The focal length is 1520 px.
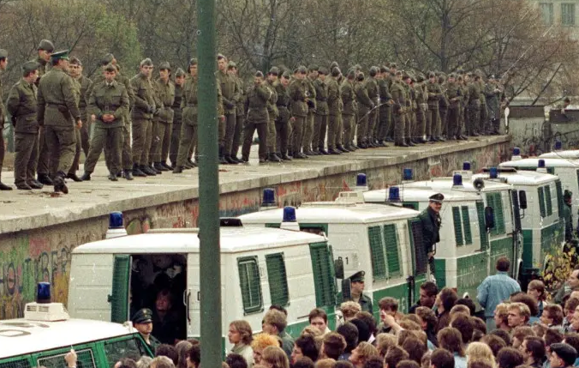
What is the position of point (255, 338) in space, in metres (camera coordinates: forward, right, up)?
(12.32, -0.27, -1.25)

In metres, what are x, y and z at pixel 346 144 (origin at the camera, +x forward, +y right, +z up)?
(35.15, 1.31, 0.91)

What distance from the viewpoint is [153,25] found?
2087 inches

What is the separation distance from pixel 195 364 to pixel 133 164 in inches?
558

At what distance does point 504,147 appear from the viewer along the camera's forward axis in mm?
48554

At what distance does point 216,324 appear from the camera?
994 cm

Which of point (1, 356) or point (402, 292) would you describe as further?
point (402, 292)

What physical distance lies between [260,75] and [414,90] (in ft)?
34.9

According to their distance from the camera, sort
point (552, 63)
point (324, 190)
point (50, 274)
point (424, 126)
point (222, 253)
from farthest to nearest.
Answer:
point (552, 63) → point (424, 126) → point (324, 190) → point (50, 274) → point (222, 253)

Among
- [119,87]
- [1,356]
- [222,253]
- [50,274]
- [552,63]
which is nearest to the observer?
[1,356]

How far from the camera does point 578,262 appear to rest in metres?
23.7

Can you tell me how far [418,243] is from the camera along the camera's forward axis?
20520mm

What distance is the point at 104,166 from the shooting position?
92.3 feet

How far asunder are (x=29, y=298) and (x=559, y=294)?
6162 mm

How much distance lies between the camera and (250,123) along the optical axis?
96.9ft

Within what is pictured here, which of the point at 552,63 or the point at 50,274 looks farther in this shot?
the point at 552,63

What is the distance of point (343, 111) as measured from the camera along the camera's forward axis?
34.8m

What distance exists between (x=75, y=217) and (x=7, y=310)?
185cm

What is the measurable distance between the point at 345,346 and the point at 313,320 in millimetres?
1767

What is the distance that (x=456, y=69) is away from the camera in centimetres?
4780

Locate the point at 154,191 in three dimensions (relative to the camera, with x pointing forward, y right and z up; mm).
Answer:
(20926, -1862, -106)

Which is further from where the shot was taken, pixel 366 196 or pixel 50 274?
pixel 366 196

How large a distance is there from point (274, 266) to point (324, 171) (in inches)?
547
